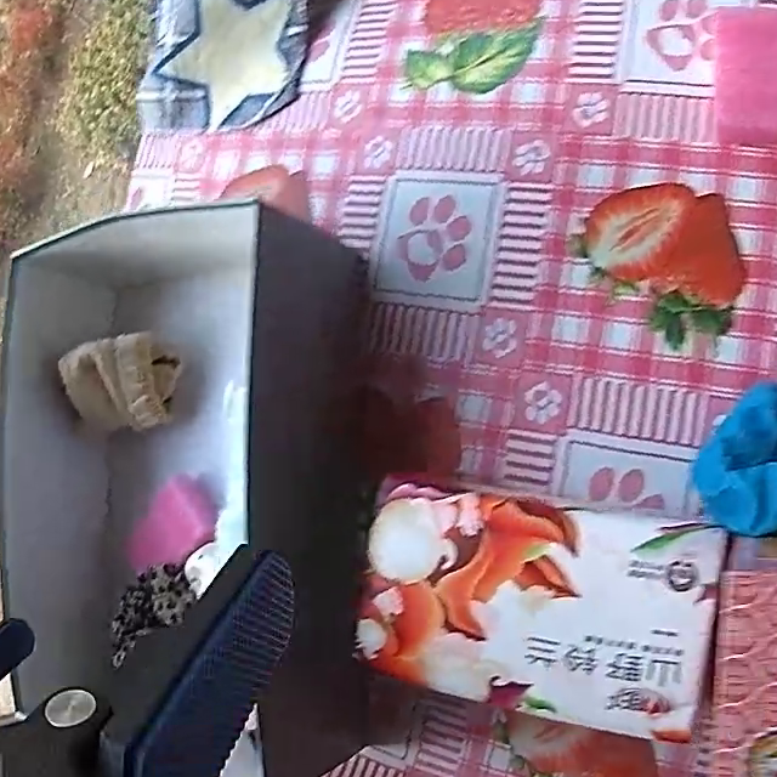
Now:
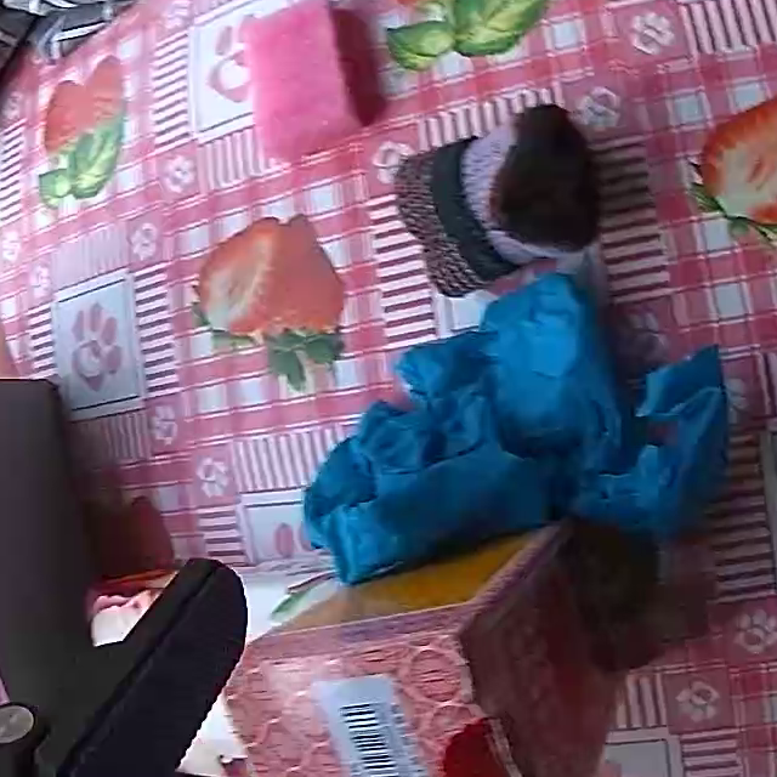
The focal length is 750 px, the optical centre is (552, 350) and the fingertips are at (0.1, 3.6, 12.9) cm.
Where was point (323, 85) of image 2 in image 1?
out of view
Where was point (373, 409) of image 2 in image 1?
[767, 389]
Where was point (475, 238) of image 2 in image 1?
out of view
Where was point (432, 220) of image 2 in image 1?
out of view
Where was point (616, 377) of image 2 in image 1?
out of view
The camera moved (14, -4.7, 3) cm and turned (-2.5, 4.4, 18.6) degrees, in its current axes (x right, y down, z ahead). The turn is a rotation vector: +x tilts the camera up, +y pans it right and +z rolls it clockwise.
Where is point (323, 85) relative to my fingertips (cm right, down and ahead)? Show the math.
Match in image 1: out of view, so can't triangulate
Depth by eye ≈ 30.4 cm
Right of the camera ≈ -10.1 cm
Down from the camera ≈ -11.7 cm
From the fingertips = (right, down, depth) - fingertips = (-10.1, -11.7, 30.4) - (0.1, 3.6, 12.9) = (-10.2, -15.3, 17.5) cm
Is that point where the fingertips would close? no
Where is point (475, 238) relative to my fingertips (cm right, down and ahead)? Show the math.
Match in image 1: out of view, so can't triangulate
Depth by eye ≈ 26.9 cm
Right of the camera = (x - centre x) * depth / focal length = (475 - 552) * 26.9 / 750 = -2.8 cm
Down from the camera = (y - centre y) * depth / focal length = (238 - 350) * 26.9 / 750 = -4.0 cm
From the fingertips = (right, down, depth) - fingertips = (-2.8, -4.0, 26.9) - (0.1, 3.6, 12.9) = (-2.9, -7.6, 14.0) cm
Is that point where the fingertips would close? no
